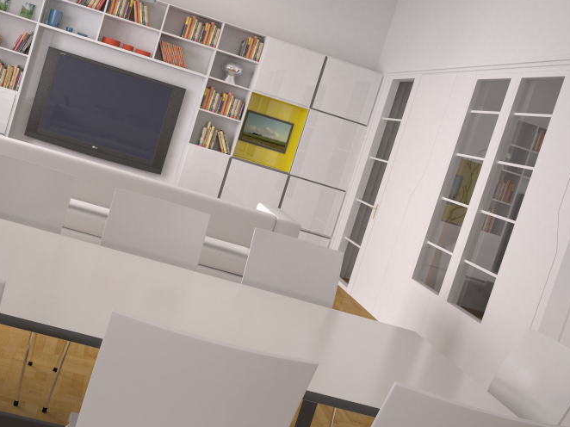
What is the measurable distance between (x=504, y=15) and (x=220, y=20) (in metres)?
3.69

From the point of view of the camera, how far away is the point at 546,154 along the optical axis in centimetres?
541

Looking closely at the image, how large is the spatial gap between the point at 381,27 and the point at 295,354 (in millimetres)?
7623

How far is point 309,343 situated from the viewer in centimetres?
270

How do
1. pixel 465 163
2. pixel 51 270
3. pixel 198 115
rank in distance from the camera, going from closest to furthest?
pixel 51 270 < pixel 465 163 < pixel 198 115

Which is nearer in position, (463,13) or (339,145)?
(463,13)

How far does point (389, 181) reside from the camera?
809cm

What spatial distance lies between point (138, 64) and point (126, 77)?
8.9 inches

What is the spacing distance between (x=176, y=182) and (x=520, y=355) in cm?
623

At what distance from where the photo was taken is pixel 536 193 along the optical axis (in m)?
5.38

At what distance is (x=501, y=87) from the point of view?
21.0 ft

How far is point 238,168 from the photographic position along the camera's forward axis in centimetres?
904

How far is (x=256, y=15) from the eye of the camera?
9184 millimetres

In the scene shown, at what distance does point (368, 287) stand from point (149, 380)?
6.28 m

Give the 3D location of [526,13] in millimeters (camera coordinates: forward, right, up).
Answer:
(6240, 1932, 1608)

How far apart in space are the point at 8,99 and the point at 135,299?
661cm

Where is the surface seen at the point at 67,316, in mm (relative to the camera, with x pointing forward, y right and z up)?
(2124, -613, -291)

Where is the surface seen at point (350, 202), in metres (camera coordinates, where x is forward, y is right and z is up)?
(9.10, 0.76, 0.13)

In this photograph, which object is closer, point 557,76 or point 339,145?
point 557,76

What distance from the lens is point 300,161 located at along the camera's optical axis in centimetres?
918

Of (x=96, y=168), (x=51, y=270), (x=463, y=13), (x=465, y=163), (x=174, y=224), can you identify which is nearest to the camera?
(x=51, y=270)

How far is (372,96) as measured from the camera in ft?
30.3

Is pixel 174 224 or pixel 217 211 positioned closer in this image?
pixel 174 224
